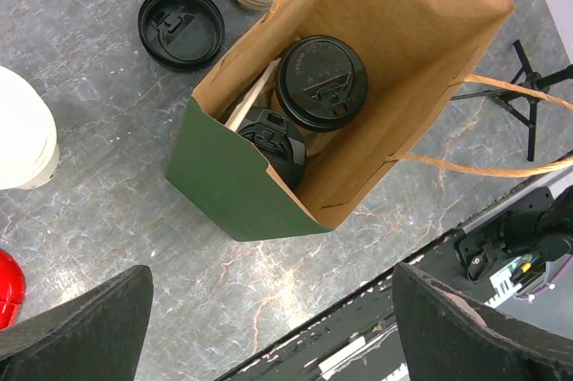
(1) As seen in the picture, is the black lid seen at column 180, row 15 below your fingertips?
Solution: no
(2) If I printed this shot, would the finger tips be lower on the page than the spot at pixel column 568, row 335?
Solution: no
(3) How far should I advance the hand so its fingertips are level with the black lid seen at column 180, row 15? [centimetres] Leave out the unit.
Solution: 39.4
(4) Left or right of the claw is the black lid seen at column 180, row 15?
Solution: left
